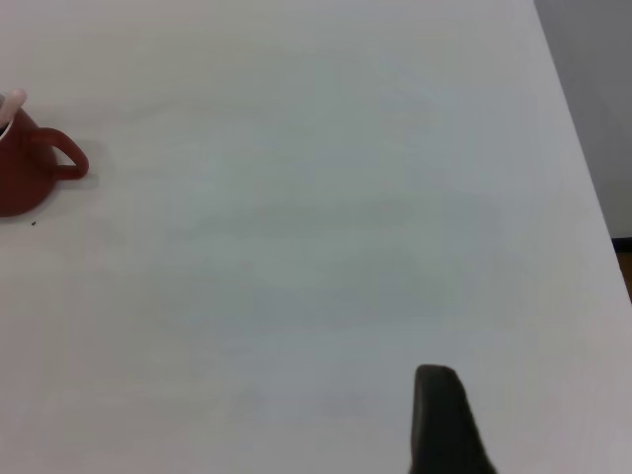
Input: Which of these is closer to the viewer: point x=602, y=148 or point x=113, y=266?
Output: Point x=113, y=266
